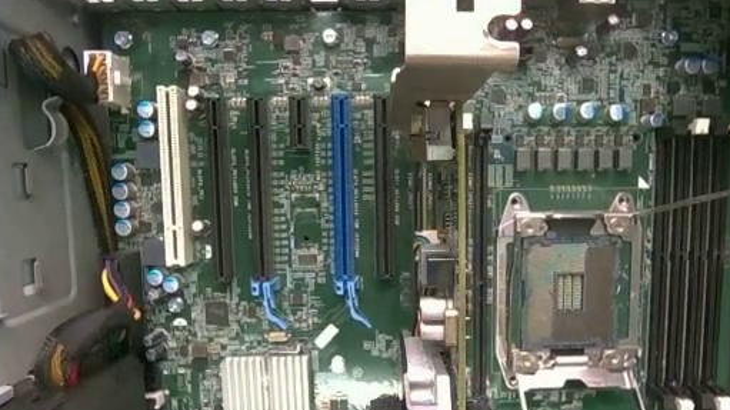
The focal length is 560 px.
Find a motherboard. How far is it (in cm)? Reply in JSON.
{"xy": [287, 222], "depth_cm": 28.3}
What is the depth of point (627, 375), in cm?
28.9
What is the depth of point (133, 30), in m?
0.27
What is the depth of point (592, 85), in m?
0.28
